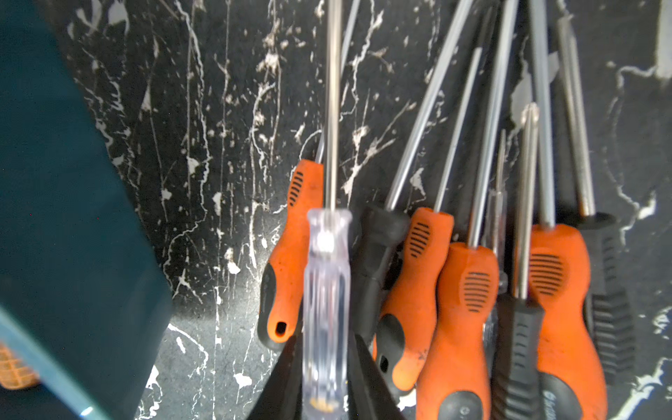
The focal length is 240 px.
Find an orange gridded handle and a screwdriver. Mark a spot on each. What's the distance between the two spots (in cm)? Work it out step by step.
Orange gridded handle: pixel (558, 260), depth ≈ 9.1 cm
Screwdriver: pixel (281, 293), depth ≈ 10.1 cm
Difference across the image ≈ 11.1 cm
Depth difference = 10.1 - 9.1 = 1.0 cm
Straight-line distance = sqrt(difference across the image^2 + depth difference^2) = sqrt(11.1^2 + 1.0^2) = 11.1 cm
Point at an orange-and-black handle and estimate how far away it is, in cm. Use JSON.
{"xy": [404, 331], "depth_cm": 10.0}
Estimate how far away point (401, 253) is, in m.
0.117
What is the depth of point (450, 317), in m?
0.099
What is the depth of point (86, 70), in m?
0.108
